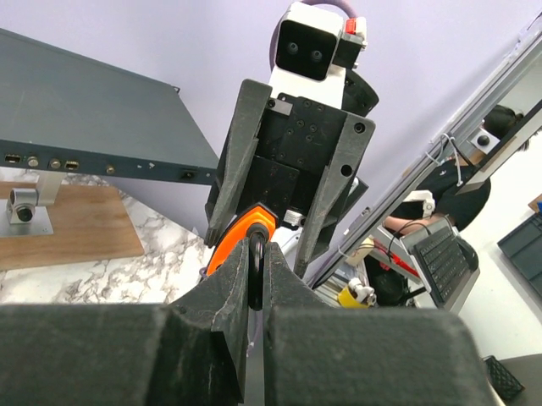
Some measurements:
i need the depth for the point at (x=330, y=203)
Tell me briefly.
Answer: Maybe 206 millimeters.
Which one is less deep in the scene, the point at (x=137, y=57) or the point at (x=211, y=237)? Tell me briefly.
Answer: It looks like the point at (x=211, y=237) is nearer.
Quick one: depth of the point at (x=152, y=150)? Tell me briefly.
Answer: It's 518 millimeters away.
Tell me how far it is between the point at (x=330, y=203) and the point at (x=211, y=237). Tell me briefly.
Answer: roughly 76 millimeters
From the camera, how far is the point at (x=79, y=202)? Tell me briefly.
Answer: It's 752 millimeters away.
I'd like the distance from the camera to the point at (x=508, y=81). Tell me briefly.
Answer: About 660 millimeters from the camera.
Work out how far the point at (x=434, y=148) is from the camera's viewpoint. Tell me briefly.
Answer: Around 743 millimeters.
